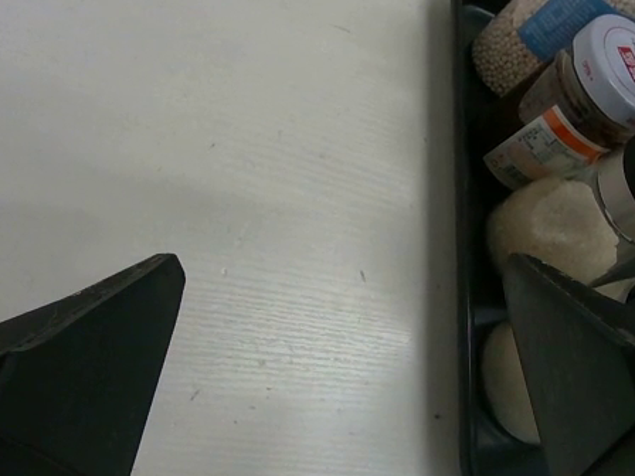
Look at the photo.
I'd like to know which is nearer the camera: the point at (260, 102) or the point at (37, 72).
the point at (37, 72)
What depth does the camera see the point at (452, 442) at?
about 25.6 cm
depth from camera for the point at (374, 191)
about 28.6 cm
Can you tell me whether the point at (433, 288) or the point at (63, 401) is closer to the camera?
the point at (63, 401)
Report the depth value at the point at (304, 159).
about 27.6 cm
